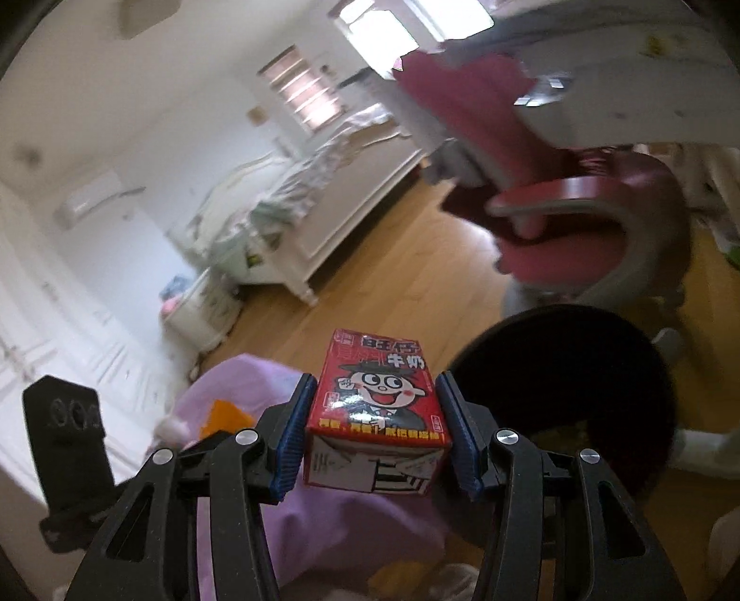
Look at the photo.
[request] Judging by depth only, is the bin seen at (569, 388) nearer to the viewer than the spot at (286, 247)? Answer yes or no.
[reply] Yes
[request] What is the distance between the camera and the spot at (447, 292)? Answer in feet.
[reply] 4.0
